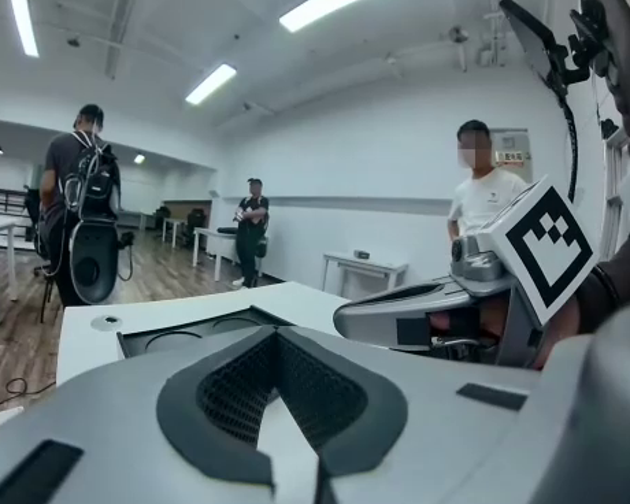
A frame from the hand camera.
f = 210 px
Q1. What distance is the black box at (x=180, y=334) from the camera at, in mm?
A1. 247 mm

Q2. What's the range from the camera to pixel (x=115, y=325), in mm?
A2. 289 mm

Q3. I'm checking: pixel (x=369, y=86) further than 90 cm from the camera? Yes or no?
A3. yes

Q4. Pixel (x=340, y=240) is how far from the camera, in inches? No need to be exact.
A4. 109 in

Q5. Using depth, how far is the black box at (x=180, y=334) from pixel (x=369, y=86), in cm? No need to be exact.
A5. 322 cm

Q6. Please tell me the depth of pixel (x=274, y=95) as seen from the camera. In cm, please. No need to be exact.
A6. 279 cm

